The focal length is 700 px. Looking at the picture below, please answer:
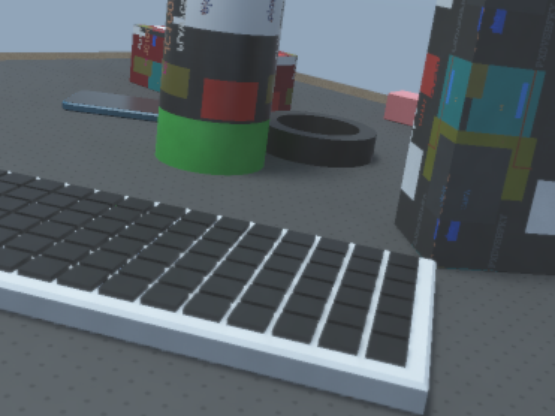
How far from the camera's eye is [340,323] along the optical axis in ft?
0.967

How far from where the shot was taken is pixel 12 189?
39.4 cm

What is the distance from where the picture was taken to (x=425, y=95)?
1.406ft

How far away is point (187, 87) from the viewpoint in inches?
19.86

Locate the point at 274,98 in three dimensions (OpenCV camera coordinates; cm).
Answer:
(-0.3, -11.5, 72.6)

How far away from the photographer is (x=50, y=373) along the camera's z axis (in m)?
0.264

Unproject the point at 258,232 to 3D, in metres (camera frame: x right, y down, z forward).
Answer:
(-0.011, 0.013, 0.378)

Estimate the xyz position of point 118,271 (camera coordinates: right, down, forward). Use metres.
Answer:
(-0.071, 0.028, 0.313)

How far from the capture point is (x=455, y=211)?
15.57 inches

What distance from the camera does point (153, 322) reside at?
0.283 meters

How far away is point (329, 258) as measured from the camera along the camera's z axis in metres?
0.357

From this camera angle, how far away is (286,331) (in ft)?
0.922
